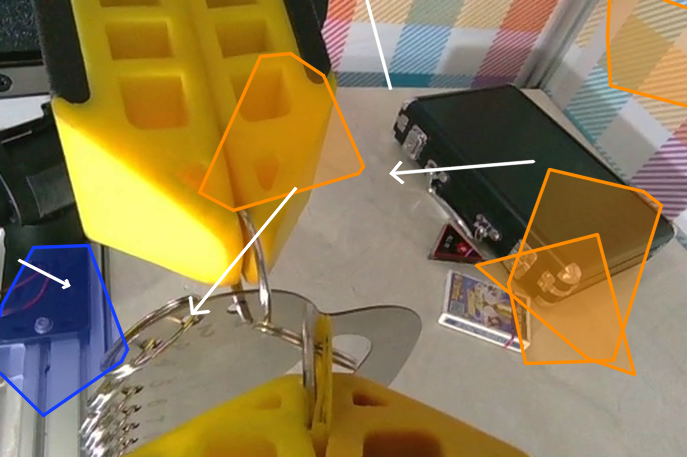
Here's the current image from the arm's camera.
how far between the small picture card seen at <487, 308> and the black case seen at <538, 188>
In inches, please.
6.4 in.
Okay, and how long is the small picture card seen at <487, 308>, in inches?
3.5 in.
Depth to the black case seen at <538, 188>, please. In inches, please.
23.3 in.
